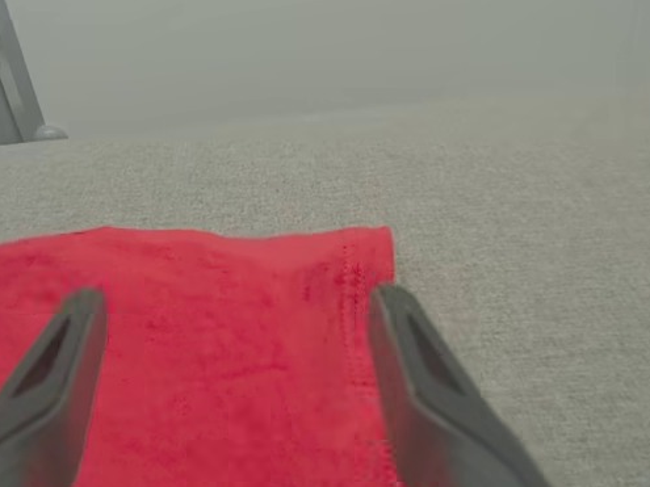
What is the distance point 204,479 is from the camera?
0.165 metres

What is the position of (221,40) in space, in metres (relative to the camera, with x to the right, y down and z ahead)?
(-0.105, -0.203, 0.640)

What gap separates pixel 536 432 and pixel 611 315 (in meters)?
0.059

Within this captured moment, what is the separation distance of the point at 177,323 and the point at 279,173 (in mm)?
129

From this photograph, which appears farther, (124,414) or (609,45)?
(609,45)

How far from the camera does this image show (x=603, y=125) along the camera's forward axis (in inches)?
13.65

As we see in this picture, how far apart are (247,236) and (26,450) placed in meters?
0.193

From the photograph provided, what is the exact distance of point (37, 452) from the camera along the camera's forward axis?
0.072 meters

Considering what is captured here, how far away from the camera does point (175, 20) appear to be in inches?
24.59

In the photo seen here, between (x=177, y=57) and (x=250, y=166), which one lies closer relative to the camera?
(x=250, y=166)

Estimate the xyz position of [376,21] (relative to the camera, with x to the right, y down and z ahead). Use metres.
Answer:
(0.047, -0.214, 0.640)

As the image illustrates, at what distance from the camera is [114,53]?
0.639 m

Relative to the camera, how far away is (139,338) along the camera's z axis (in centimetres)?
19.7

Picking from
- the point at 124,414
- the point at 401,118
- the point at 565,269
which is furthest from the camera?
the point at 401,118

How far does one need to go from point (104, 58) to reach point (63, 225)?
0.425 metres

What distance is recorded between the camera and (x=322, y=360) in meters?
0.189

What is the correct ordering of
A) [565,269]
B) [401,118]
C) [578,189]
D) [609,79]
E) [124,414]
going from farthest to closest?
[609,79]
[401,118]
[578,189]
[565,269]
[124,414]

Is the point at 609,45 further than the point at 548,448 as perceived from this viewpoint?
Yes

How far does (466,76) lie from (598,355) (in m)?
0.512

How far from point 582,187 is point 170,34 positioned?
469mm

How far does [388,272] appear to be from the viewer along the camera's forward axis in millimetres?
216

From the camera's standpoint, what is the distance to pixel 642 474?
0.176m

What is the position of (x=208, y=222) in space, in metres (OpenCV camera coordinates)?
(-0.050, -0.009, 0.272)
